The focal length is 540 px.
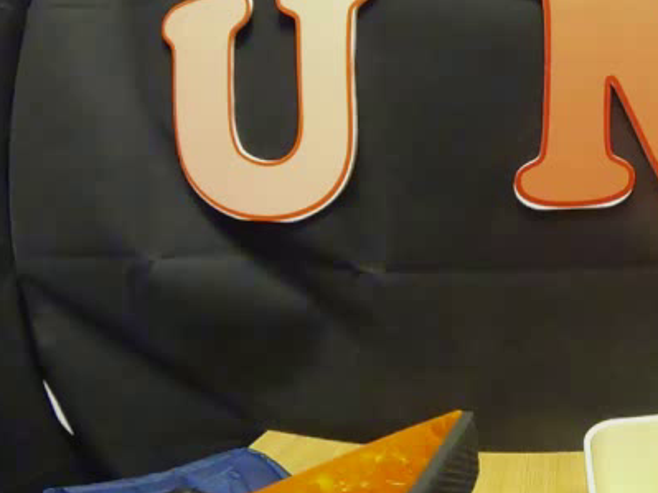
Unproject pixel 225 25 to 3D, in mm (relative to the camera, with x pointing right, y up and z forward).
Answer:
(-156, 289, 607)

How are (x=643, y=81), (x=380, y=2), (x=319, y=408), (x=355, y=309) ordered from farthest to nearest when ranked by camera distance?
1. (x=319, y=408)
2. (x=355, y=309)
3. (x=380, y=2)
4. (x=643, y=81)

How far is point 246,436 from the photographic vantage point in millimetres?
859

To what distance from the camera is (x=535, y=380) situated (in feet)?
1.95

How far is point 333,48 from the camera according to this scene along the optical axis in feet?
1.79

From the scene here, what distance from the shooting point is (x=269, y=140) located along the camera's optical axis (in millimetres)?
612

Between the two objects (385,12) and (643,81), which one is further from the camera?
(385,12)

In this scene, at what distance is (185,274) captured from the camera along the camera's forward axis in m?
0.74

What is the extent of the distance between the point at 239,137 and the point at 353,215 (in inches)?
7.02

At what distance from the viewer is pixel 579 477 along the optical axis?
57.0cm

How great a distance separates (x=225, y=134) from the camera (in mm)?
639

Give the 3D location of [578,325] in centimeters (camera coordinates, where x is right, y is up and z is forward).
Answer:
(27.1, -10.7, 54.0)

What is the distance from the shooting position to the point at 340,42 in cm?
54.0

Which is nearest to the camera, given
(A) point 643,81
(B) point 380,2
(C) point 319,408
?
(A) point 643,81

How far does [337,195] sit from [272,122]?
0.403ft

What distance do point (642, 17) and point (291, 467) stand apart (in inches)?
31.78

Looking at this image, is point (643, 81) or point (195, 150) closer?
point (643, 81)

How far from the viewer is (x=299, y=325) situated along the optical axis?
2.316 ft

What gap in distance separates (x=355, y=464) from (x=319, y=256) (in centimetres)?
51.6

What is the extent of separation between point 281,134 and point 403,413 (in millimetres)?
435

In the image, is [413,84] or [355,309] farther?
[355,309]

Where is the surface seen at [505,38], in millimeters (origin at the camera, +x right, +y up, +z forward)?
(162, 235, 466)

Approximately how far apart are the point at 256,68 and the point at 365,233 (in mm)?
252
